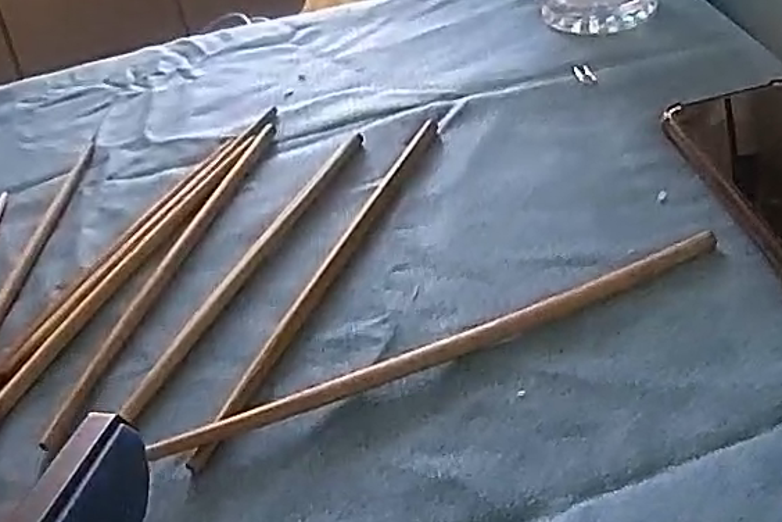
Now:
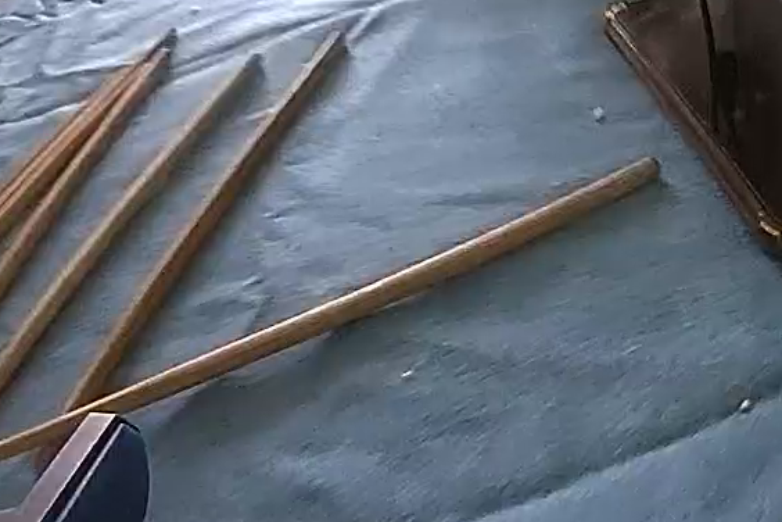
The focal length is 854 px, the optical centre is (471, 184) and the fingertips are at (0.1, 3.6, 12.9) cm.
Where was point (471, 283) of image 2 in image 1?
[566, 325]
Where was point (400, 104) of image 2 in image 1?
[490, 184]
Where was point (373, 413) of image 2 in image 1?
[495, 422]
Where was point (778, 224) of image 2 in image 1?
out of view
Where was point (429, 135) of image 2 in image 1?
[518, 209]
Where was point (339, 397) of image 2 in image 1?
[465, 411]
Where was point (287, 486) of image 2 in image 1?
[427, 477]
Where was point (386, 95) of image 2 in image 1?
[477, 176]
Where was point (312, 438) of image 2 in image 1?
[445, 441]
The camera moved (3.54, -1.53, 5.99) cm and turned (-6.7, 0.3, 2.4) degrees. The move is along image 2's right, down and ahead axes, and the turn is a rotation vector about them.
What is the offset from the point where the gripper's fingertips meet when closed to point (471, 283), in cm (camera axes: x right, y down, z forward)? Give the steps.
Match in image 1: (566, 325)
Lens distortion: small
With the camera's turn undone = (566, 325) rotated by (6.7, -0.3, -2.4) degrees = (564, 220)
Shift in x = 564 - 471 = 93 px
Pixels from centre = 564 - 471 = 93 px
Depth = (focal length · move right - pixels from centre · move ahead) / shift = (854 · 3.54 - 93 · 5.99) / 93 = (3023.16 - 557.07) / 93 = 2466.09 / 93 = 26.5 cm
Right of the camera = (x - centre x) · depth / focal length = (471 - 471) · 26.5 / 854 = 0.0 cm
Down from the camera = (y - centre y) · depth / focal length = (283 - 184) · 26.5 / 854 = 3.1 cm
Offset = (right, down, depth) - fingertips = (0.0, 3.1, 26.5) - (0.1, 3.6, 12.9) = (-0.1, -0.5, 13.6) cm
Between the fingers? no
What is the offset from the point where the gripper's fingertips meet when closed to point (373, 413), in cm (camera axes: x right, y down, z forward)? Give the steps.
Match in image 1: (495, 422)
Lens distortion: small
With the camera's turn undone = (495, 422) rotated by (6.7, -0.3, -2.4) degrees = (498, 316)
Shift in x = 498 - 373 = 125 px
Pixels from centre = 498 - 471 = 27 px
Depth = (focal length · move right - pixels from centre · move ahead) / shift = (854 · 3.54 - 27 · 5.99) / 125 = (3023.16 - 161.73) / 125 = 2861.43 / 125 = 22.9 cm
Right of the camera ≈ -2.7 cm
Down from the camera ≈ 6.3 cm
Offset = (right, down, depth) - fingertips = (-2.7, 6.3, 22.9) - (0.1, 3.6, 12.9) = (-2.8, 2.7, 10.0) cm
Between the fingers? no
